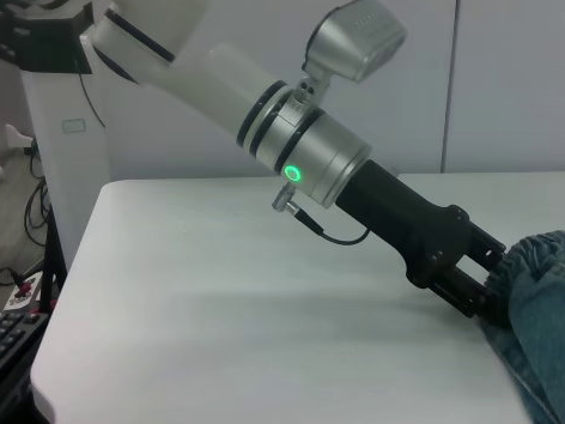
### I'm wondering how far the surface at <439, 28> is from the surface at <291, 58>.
16.9 cm or so.

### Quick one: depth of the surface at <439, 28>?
Around 80.5 cm.

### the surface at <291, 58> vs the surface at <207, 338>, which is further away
Probably the surface at <291, 58>.

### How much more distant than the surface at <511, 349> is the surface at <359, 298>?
My estimate is 7.4 cm.

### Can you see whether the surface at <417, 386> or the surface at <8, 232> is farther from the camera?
The surface at <8, 232>, I'd say.

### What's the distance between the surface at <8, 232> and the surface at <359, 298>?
Just about 202.8 cm.

